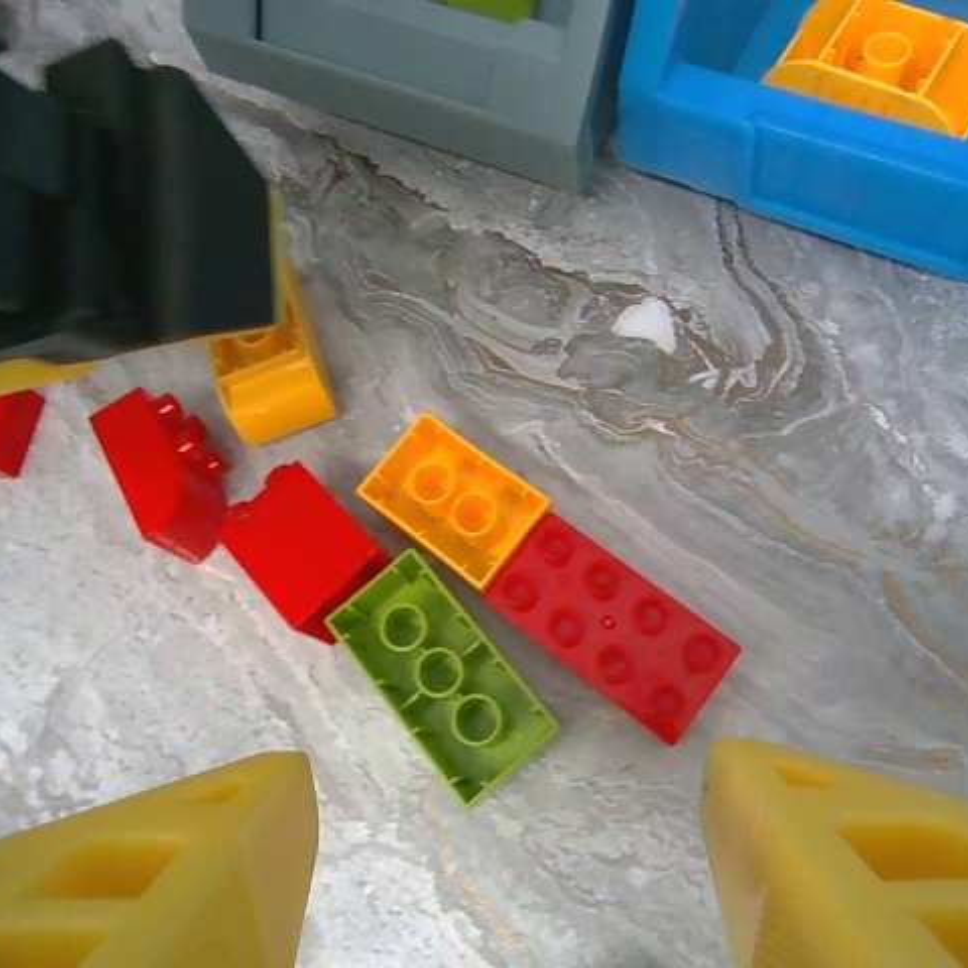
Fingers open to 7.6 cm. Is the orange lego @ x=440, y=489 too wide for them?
no
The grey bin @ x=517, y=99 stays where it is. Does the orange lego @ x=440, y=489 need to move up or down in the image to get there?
up
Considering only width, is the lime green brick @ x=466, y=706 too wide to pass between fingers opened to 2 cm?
yes
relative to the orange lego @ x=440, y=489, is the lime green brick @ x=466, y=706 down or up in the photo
down
